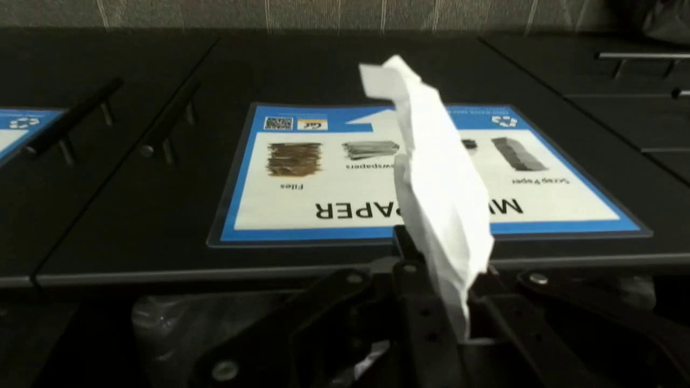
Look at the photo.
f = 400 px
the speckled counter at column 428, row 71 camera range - not found
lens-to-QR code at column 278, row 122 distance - 40 cm
